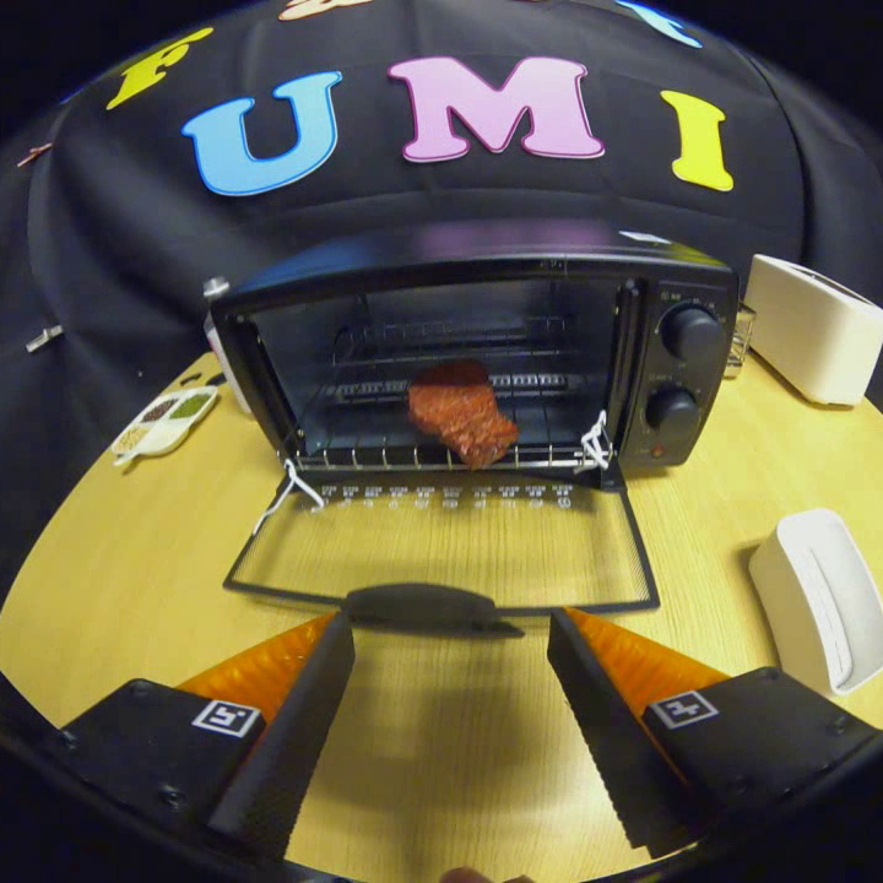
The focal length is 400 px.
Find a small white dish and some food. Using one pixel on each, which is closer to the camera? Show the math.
Small white dish: at (166, 423), depth ≈ 44.5 cm
Food: at (461, 413), depth ≈ 25.6 cm
Comparison: 25.6 < 44.5
Closer to the camera: food
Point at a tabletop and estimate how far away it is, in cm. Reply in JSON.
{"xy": [433, 736], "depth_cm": 16.7}
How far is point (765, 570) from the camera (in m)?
0.191
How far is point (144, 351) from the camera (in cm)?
66.3
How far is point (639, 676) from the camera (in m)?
0.089
